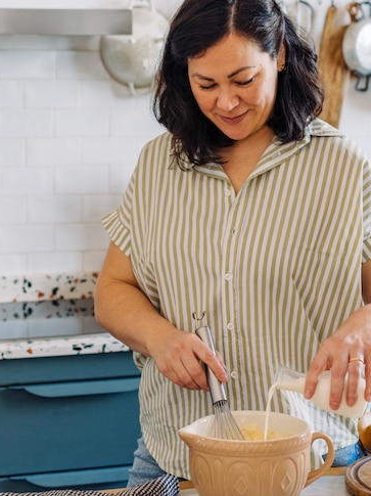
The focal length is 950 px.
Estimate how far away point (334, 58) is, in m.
2.951
